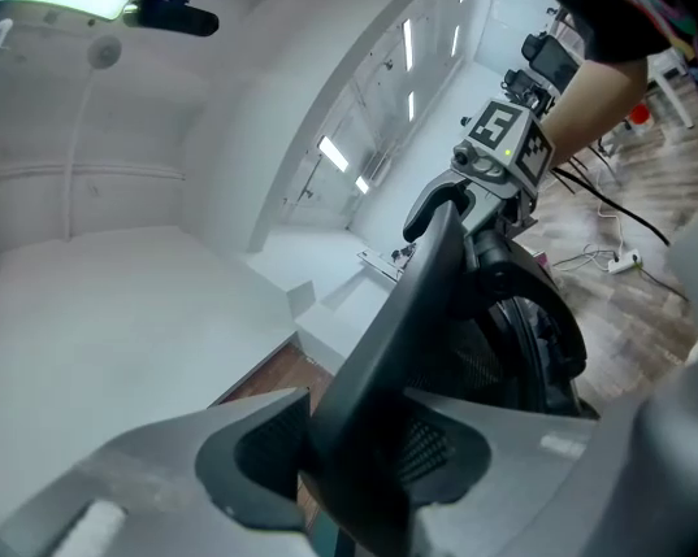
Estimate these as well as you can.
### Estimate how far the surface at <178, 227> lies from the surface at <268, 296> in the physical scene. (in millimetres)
1327 mm

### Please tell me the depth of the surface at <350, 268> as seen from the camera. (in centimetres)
335.5 cm

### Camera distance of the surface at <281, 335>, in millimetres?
1253 mm

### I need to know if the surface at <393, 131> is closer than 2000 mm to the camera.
no

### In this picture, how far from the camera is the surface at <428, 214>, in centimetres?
25.3 cm

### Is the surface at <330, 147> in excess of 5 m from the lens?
no

